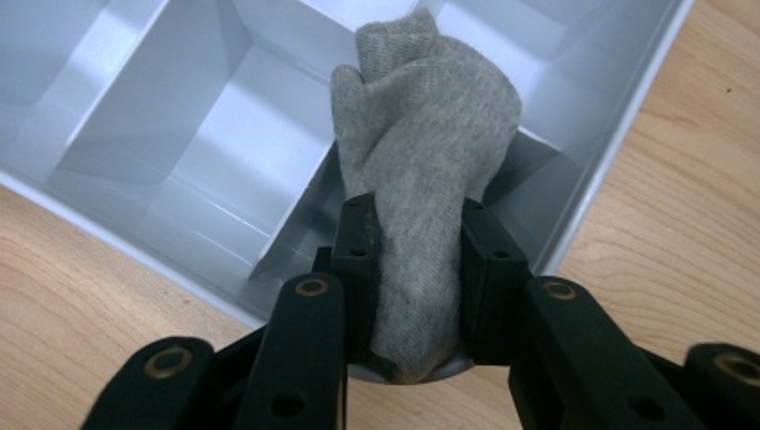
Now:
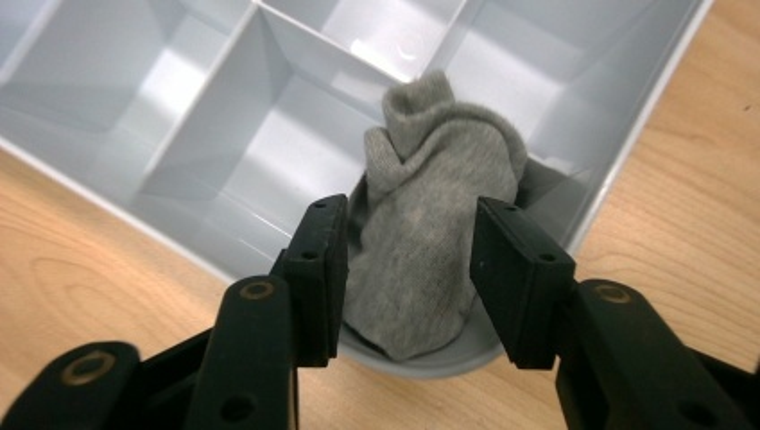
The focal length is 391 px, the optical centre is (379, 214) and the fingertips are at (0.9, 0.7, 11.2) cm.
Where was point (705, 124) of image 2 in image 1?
[689, 106]
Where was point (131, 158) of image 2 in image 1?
[55, 132]
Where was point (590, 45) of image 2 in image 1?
[572, 22]
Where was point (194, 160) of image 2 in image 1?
[132, 134]
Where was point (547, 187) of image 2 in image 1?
[536, 164]
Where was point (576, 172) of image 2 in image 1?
[569, 147]
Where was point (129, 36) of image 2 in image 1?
out of view
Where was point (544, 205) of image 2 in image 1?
[532, 185]
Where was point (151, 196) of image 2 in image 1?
[76, 174]
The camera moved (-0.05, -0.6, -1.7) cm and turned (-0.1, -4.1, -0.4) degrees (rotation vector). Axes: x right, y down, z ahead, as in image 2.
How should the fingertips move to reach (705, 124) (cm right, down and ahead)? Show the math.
Same point in image 1: (689, 106)
Lens distortion: small
Without the rotation = (689, 106) rotated by (0.1, 4.1, 0.4) degrees = (738, 101)
Parallax in x = 738 − 705 = 33 px
Pixels from centre = 738 − 379 = 359 px
Depth = (focal length × move right − pixels from centre × move ahead) / parallax = (391 × (-0.05) − 359 × (-1.7)) / 33 = (-19.55 − (-610.3)) / 33 = 590.75 / 33 = 17.9 cm
Right of the camera ≈ 15.1 cm
Down from the camera ≈ -4.2 cm
From the fingertips = (right, down, depth) − fingertips = (15.1, -4.2, 17.9) − (0.9, 0.7, 11.2) = (14.2, -4.9, 6.7) cm
Would closing now pinch that exact spot? no
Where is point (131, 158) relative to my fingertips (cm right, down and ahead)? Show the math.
Same point in image 1: (55, 132)
Lens distortion: small
Without the rotation = (55, 132) rotated by (0.1, 4.1, 0.4) degrees = (100, 134)
Parallax in x = 100 − 131 = -31 px
Pixels from centre = 100 − 379 = -279 px
Depth = (focal length × move right − pixels from centre × move ahead) / parallax = (391 × (-0.05) − (-279) × (-1.7)) / (-31) = (-19.55 − 474.3) / (-31) = -493.85 / (-31) = 15.9 cm
Right of the camera = (x − centre x) × depth / focal length = (131 − 379) × 15.9 / 391 = -10.1 cm
Down from the camera = (y − centre y) × depth / focal length = (158 − 214) × 15.9 / 391 = -2.3 cm
From the fingertips = (right, down, depth) − fingertips = (-10.1, -2.3, 15.9) − (0.9, 0.7, 11.2) = (-11.0, -3.0, 4.7) cm
Would closing now pinch that exact spot? no
